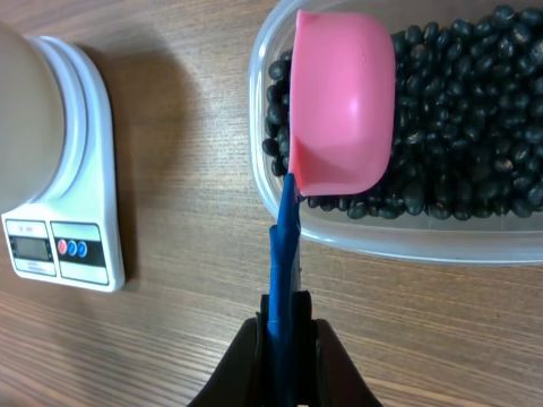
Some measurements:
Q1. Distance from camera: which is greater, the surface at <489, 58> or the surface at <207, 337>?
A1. The surface at <207, 337>, by depth.

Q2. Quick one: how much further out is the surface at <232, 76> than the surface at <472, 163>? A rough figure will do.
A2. 4 in, approximately.

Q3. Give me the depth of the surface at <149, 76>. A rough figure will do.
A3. Close to 12 in.

